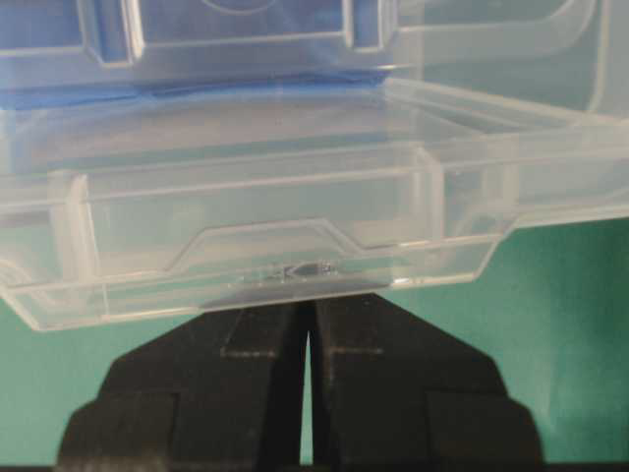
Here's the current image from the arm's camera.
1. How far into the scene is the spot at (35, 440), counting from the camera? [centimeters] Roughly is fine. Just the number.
31
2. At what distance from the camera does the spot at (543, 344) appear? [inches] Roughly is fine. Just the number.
14
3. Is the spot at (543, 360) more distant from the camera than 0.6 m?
no
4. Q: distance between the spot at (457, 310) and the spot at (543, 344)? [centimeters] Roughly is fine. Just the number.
6
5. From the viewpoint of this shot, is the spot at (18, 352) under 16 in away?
yes
